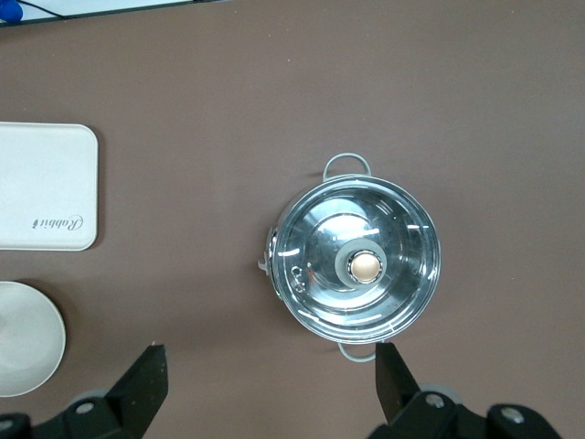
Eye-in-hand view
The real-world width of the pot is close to 25 centimeters.
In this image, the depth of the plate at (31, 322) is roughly 62 centimeters.
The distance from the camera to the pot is 46 centimeters.
